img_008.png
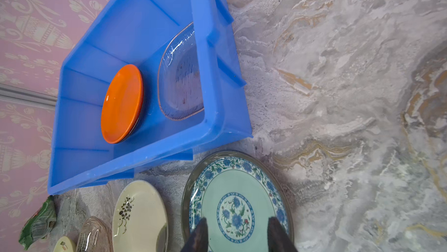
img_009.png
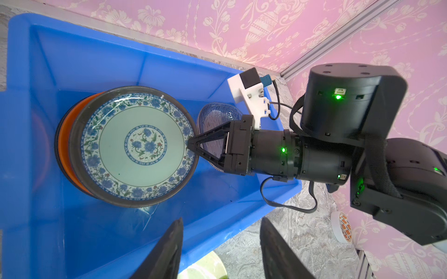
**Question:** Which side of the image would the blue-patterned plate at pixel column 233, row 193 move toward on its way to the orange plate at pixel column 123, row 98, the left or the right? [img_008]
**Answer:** Left.

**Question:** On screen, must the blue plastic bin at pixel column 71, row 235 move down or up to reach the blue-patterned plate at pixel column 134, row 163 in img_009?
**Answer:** Up.

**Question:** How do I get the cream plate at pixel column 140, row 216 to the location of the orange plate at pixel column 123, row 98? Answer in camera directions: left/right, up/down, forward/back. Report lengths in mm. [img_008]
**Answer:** 66 mm to the left / 208 mm up / 54 mm forward.

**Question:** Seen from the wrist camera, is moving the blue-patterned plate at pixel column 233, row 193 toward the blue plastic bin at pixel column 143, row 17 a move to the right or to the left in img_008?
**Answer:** Left.

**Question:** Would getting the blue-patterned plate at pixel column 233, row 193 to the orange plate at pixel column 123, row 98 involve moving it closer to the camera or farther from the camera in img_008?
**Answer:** Farther.

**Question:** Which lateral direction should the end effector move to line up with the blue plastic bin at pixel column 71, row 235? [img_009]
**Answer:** Left.

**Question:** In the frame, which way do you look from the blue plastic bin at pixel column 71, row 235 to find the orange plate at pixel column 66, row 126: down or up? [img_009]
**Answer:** Up.

